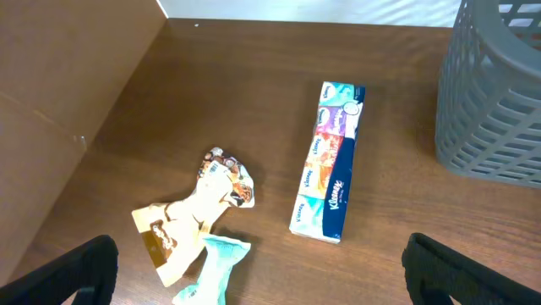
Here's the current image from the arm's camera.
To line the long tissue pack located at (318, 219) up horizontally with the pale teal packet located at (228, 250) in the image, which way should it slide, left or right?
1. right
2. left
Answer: 2
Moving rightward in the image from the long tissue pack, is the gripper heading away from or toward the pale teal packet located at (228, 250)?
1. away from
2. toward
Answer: 1
